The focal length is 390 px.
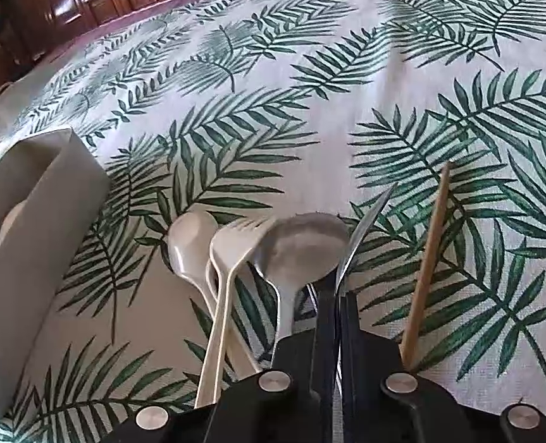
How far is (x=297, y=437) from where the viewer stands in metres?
0.068

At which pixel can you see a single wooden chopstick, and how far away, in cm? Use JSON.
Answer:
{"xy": [428, 263], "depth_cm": 15.3}

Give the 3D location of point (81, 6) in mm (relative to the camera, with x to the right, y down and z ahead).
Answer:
(-875, -904, 1362)

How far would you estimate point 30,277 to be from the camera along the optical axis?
20.9 cm

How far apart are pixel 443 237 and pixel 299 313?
71 millimetres

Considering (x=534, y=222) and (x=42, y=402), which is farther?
(x=42, y=402)

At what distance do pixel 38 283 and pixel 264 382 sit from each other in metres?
0.201

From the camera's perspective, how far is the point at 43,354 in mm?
199

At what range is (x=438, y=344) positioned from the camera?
131mm

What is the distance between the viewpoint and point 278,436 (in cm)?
6.9

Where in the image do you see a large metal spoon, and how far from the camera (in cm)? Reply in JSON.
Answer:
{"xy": [301, 251], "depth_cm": 16.5}

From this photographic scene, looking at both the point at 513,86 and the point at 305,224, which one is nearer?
the point at 305,224

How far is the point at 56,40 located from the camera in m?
1.524

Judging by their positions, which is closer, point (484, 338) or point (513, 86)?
point (484, 338)

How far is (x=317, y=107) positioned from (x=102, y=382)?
210 millimetres

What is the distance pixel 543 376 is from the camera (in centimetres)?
10.7

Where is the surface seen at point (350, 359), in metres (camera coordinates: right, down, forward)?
(0.018, 0.034, 0.089)

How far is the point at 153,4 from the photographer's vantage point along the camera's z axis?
1.220 m

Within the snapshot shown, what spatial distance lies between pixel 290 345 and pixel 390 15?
12.52 inches
